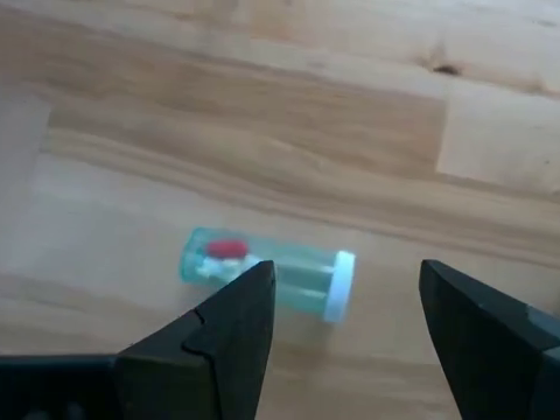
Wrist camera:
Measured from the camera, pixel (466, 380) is 7.7 centimetres away.
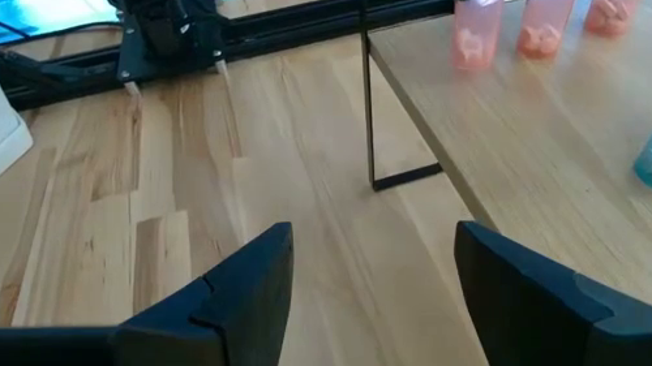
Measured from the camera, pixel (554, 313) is 6.5 centimetres away.
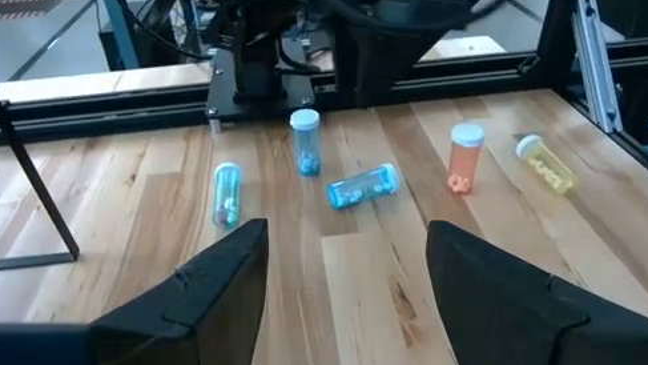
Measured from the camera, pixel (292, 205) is 38.9 centimetres away.
